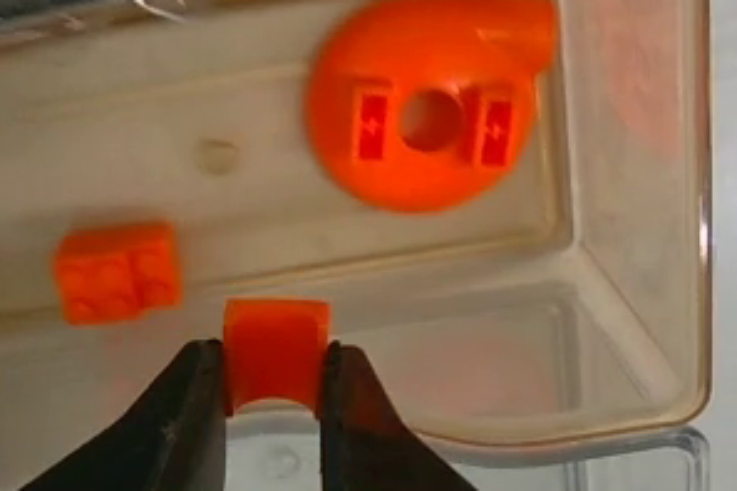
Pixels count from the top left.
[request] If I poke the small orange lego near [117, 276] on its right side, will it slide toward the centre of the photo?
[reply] no
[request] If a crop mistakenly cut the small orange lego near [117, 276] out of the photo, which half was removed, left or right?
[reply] left
